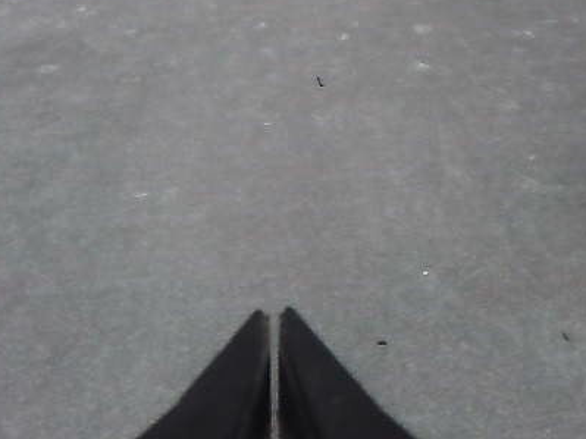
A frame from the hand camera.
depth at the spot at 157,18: 0.589 m
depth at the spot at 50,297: 0.306 m
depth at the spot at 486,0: 0.577 m
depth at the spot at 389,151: 0.391 m
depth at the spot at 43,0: 0.647 m
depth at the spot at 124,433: 0.248 m
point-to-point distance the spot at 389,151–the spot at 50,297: 0.202 m
